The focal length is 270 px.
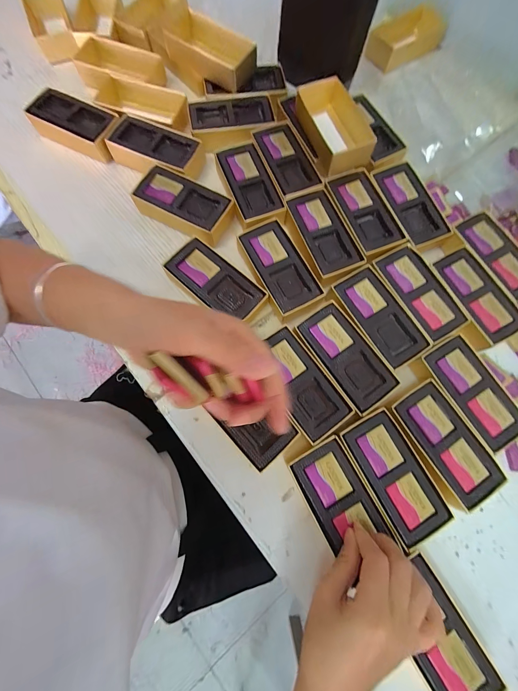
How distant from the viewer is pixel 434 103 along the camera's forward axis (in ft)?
1.327

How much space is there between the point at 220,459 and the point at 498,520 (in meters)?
0.293

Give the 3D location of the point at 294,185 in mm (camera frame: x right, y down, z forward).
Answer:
(44, -201, 344)

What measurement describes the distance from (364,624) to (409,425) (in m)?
0.159

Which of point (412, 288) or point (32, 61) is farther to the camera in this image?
point (32, 61)

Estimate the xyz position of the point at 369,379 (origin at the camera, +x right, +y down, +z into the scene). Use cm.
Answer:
(11.6, 3.5, 28.5)

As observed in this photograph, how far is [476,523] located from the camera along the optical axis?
0.279 metres

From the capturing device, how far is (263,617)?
0.842m

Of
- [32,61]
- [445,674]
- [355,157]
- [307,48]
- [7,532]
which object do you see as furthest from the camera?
[32,61]

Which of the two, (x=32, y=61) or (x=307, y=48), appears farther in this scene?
(x=32, y=61)

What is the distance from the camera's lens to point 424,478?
25.9cm

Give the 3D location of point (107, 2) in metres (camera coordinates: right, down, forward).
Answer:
(-0.251, -0.568, 0.451)

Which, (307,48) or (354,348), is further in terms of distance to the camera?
(307,48)

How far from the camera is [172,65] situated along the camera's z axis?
41.5cm

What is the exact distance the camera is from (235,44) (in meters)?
0.389

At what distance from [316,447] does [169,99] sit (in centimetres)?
49.6

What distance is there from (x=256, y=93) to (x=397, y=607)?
57.6cm

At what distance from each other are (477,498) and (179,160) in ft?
1.660

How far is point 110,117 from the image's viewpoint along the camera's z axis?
1.195 ft

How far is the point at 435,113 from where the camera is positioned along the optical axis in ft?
1.330

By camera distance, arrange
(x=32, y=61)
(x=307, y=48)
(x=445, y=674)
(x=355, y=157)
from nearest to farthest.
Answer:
(x=445, y=674)
(x=355, y=157)
(x=307, y=48)
(x=32, y=61)

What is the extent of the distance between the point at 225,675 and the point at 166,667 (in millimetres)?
177

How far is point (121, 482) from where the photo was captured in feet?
0.872
